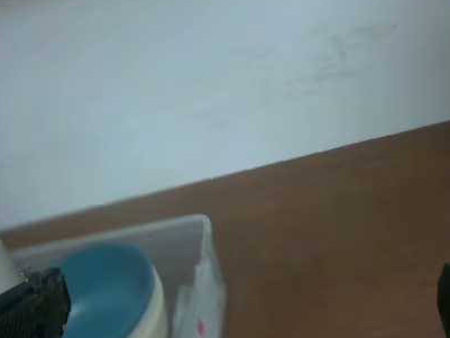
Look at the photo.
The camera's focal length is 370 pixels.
Measure the gap from the fingertips to the container seen at (175, 239). Round it.
Answer:
It's 12 inches.
